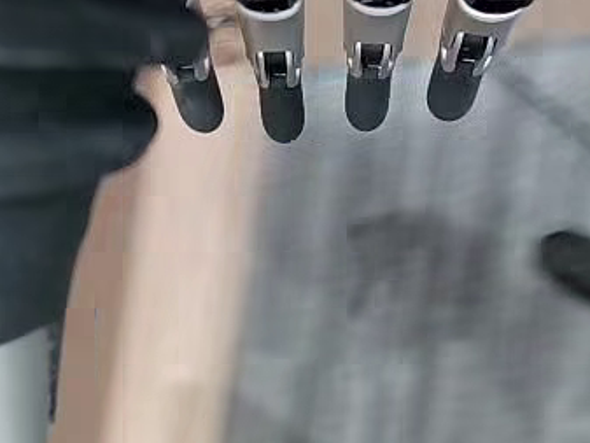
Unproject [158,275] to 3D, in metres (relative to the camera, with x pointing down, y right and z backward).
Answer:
(0.066, -0.167, -0.658)

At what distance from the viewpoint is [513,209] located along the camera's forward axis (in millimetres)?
609

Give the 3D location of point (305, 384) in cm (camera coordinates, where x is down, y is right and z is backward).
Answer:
(19.8, 1.2, -66.2)

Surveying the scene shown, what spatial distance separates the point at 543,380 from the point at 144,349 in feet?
1.475

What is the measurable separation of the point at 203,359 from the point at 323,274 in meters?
0.175

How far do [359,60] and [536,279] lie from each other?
0.506 meters

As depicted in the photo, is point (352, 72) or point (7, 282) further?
point (352, 72)

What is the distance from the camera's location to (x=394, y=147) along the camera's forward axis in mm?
650

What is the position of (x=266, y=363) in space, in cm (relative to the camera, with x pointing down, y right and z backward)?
(17.7, -3.6, -67.8)

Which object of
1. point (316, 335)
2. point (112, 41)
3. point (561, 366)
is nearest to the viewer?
point (112, 41)

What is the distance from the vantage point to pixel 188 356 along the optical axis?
2.115 ft

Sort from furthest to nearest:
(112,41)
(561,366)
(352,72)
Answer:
(561,366), (352,72), (112,41)

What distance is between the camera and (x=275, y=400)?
2.204 feet

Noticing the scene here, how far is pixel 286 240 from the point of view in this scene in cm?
68.1

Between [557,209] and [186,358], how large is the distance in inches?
17.39

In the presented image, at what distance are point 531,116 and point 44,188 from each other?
0.628m

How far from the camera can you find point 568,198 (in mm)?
594

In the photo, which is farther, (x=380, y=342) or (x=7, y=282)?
(x=380, y=342)

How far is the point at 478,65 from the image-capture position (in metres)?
0.153

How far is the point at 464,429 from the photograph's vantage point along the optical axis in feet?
1.991

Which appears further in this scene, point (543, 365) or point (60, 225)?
point (543, 365)

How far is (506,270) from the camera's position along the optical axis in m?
0.607

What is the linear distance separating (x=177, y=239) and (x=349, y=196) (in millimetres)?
211
